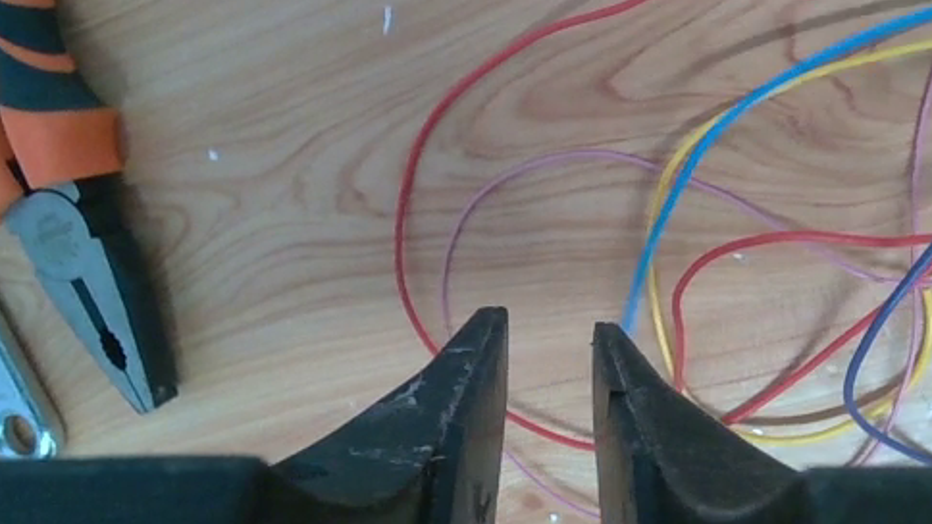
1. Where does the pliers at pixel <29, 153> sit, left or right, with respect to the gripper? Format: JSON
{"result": "left"}
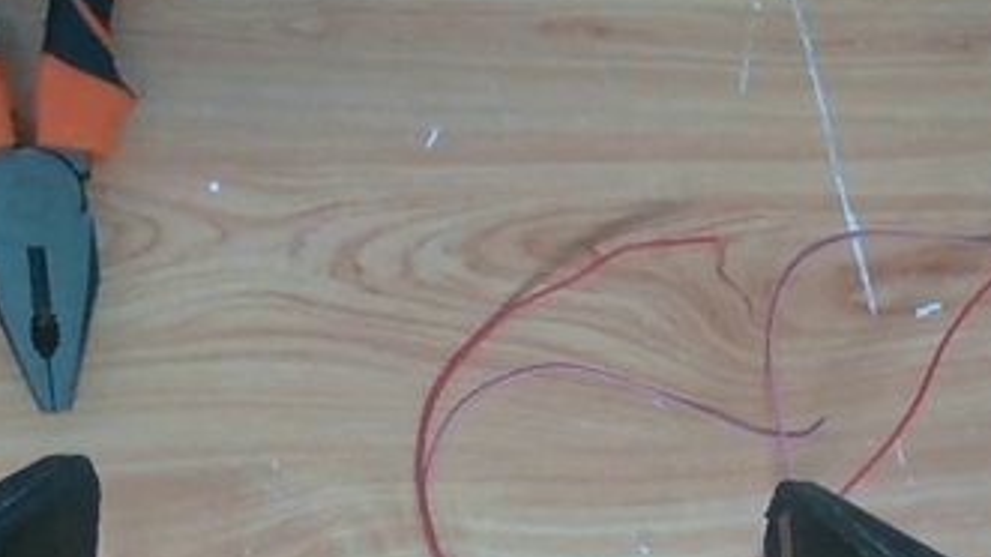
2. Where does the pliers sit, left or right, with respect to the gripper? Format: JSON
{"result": "left"}
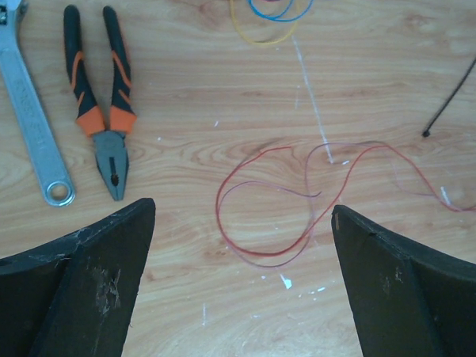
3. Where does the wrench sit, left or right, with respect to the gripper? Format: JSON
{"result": "left"}
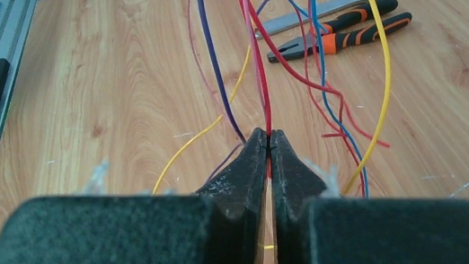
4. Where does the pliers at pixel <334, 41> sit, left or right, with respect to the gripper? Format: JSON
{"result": "right"}
